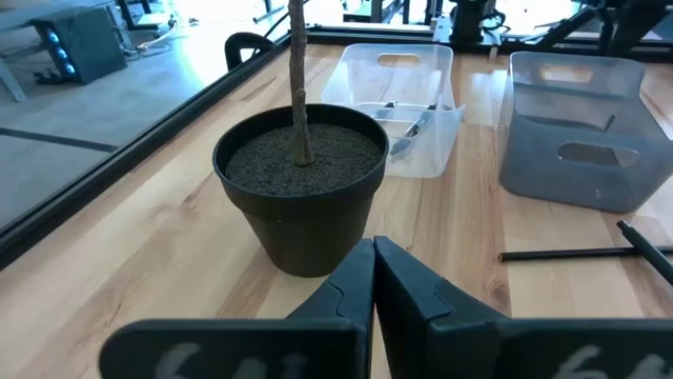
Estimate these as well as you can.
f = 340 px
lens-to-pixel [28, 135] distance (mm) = 2063
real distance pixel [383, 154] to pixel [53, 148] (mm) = 2392
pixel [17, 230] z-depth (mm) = 306
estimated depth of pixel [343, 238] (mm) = 245
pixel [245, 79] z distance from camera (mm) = 603
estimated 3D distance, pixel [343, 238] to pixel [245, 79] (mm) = 460
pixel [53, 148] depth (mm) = 1933
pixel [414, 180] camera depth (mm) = 369
